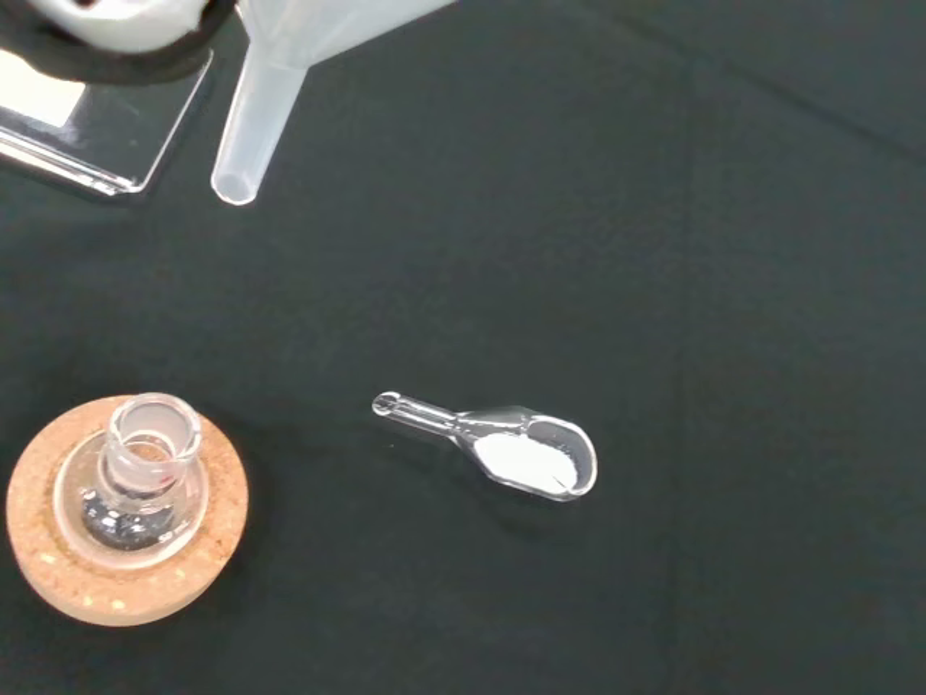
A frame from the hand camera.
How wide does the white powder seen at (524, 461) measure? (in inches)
0.8in.
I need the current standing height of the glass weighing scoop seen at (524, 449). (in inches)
1.0in.
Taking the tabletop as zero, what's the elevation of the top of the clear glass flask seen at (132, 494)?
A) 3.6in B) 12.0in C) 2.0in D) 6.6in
A
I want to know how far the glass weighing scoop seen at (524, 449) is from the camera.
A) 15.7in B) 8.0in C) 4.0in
A
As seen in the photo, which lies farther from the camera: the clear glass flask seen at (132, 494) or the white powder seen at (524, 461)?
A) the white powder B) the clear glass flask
A
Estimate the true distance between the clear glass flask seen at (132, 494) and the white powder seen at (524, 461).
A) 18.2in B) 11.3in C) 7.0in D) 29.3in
C
